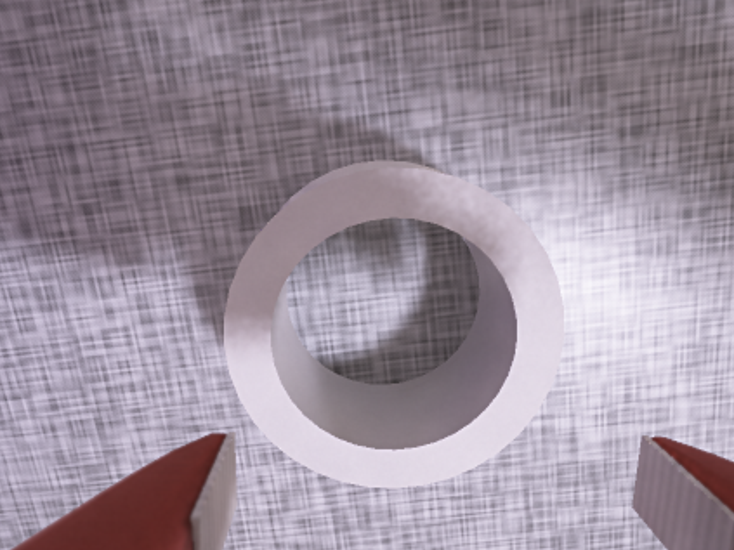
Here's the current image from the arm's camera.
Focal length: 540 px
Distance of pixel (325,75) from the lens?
19.3 centimeters

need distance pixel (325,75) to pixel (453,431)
13.0 centimeters

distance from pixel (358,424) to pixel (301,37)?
13.7 centimeters

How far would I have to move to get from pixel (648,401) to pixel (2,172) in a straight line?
27.0 centimeters

